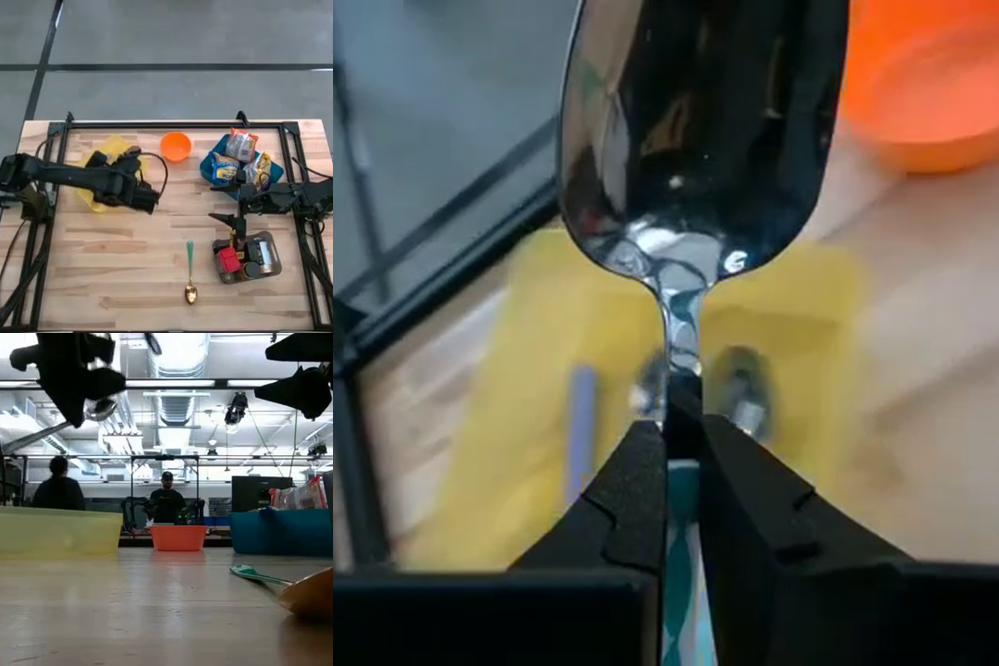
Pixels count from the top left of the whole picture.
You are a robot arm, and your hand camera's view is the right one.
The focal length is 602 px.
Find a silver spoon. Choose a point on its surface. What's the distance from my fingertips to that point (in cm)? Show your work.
Where the fingertips would meet: at (671, 444), depth ≈ 11.0 cm
Silver spoon: at (702, 128), depth ≈ 10.3 cm
Ahead = object depth - fingertip depth = 10.3 - 11.0 = -0.7 cm
Right of the fingertips ≈ 0.5 cm
Down from the fingertips ≈ -5.5 cm
Straight-line distance = sqrt(ahead^2 + right^2 + down^2) = sqrt((-0.7)^2 + 0.5^2 + (-5.5)^2) = 5.6 cm
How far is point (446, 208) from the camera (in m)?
1.85
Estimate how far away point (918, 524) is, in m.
0.26
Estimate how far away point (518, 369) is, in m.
0.39
